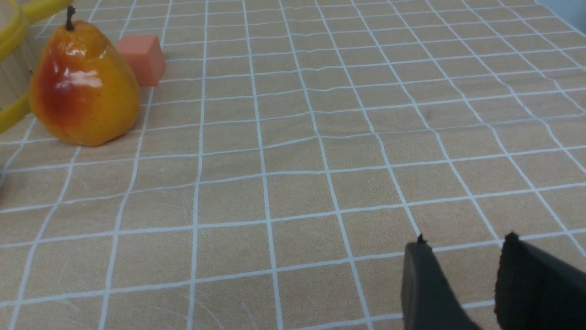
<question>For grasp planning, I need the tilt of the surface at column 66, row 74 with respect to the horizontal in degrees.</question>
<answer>Around 54 deg</answer>
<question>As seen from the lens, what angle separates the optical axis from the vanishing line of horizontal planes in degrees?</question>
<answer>Around 42 deg</answer>
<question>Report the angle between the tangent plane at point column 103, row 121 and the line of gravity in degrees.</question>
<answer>Around 3 deg</answer>
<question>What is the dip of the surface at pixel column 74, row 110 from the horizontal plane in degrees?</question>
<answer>Around 78 deg</answer>
